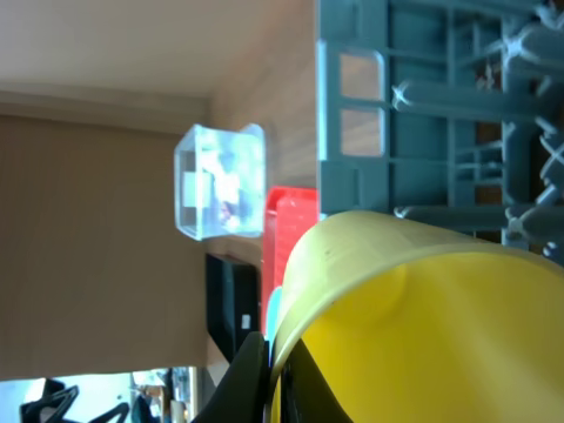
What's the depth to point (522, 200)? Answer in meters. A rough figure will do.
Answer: 0.20 m
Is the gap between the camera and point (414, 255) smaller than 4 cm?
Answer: no
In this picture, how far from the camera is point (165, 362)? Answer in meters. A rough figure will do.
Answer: 1.07 m
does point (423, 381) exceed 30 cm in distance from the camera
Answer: no
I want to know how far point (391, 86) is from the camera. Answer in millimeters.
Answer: 221 mm
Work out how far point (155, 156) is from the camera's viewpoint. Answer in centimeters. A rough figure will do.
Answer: 107 cm
